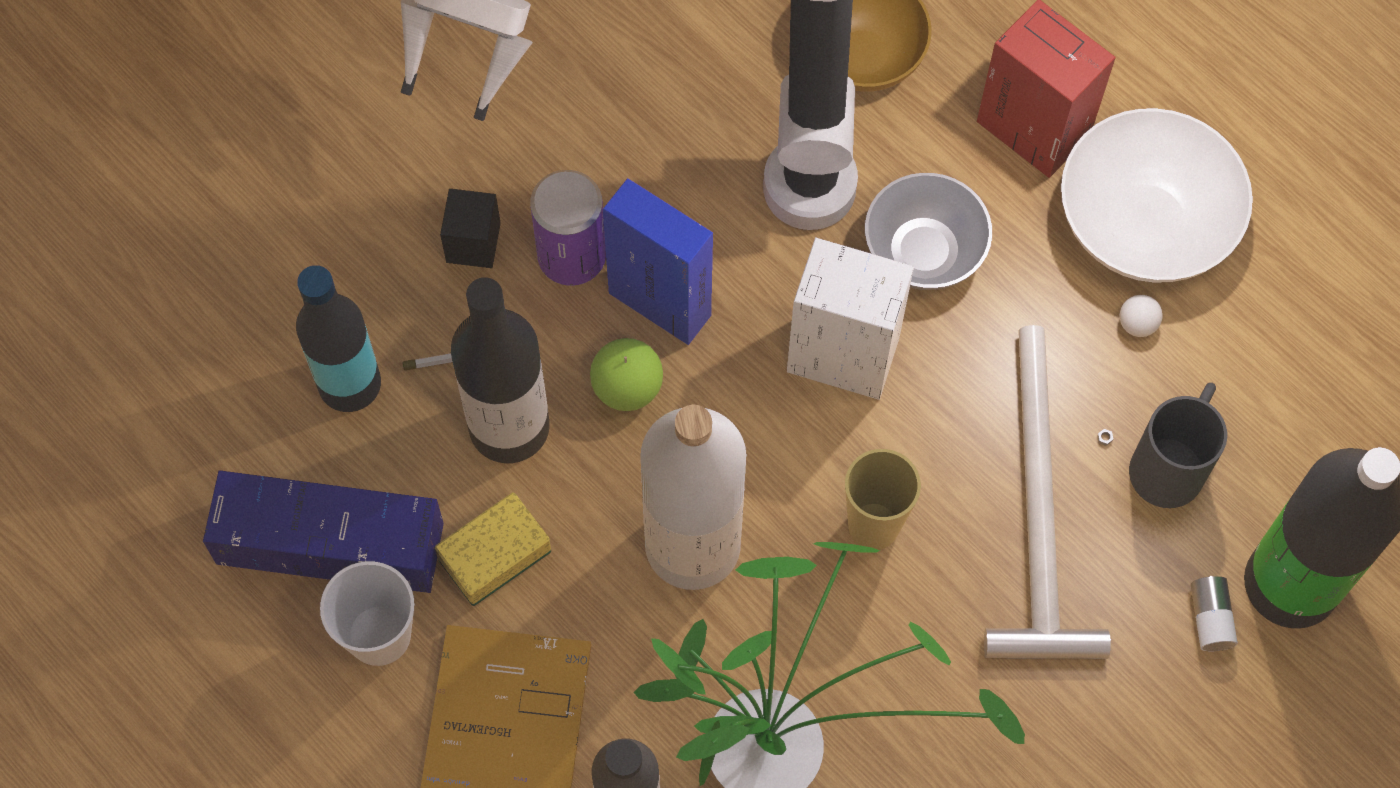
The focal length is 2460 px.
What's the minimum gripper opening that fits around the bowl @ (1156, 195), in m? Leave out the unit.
0.18

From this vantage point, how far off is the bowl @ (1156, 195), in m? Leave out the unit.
2.39

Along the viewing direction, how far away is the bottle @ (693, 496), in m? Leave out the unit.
2.02

